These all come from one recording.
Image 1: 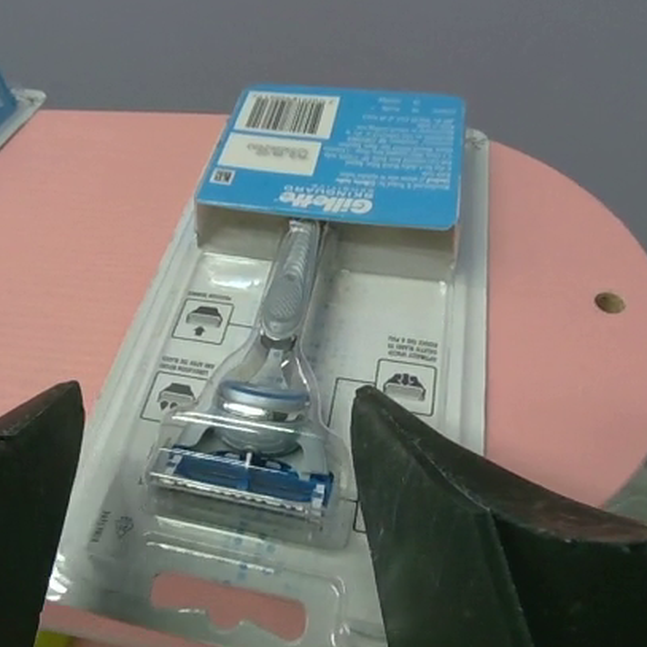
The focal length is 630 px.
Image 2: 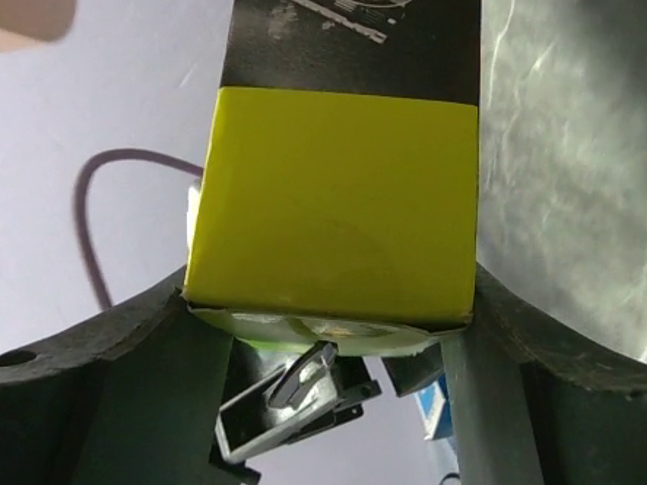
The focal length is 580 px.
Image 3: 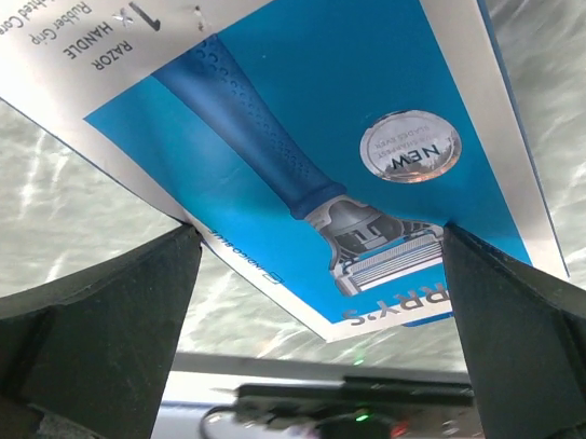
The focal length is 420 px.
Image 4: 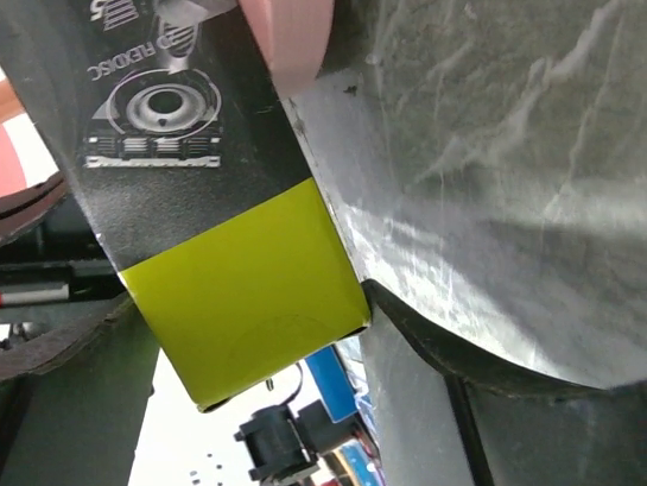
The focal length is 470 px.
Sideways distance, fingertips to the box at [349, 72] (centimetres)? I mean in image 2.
The side offset from the fingertips to the box at [349, 72] works out to 0.4 cm right.
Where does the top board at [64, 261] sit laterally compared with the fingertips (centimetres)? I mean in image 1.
Taken left-right from the claw, the top board at [64, 261] is located 5.4 cm left.
